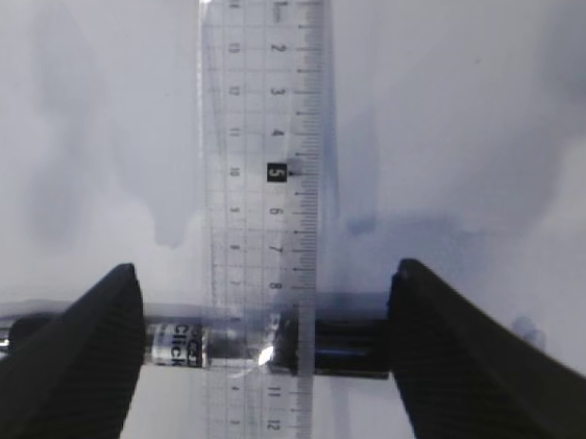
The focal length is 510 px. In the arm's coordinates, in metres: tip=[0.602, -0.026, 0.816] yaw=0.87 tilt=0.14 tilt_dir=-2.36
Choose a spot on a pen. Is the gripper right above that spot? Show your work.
Pen: at (181, 340)
Going straight down, the gripper lands at: (268, 246)
Offset right in the image ≈ -0.024 m
Offset up in the image ≈ -0.031 m
Image right, in the arm's axes = (cos(yaw), sin(yaw)) = (cos(0.87), sin(0.87)) = (0.645, 0.764)
Image up, in the arm's axes = (-sin(yaw), cos(yaw)) = (-0.764, 0.645)
Move = offset right * image right + offset up * image up = -0.024 * (0.645, 0.764) + (-0.031) * (-0.764, 0.645) = (0.008, -0.038) m
New position = tip + move = (0.602, -0.026) + (0.008, -0.038) = (0.610, -0.064) m
Distance to move = sqrt(0.008^2 + (-0.038)^2) = 0.039 m
Lined up (within 0.02 m)? 0.039 >= 0.02, so no
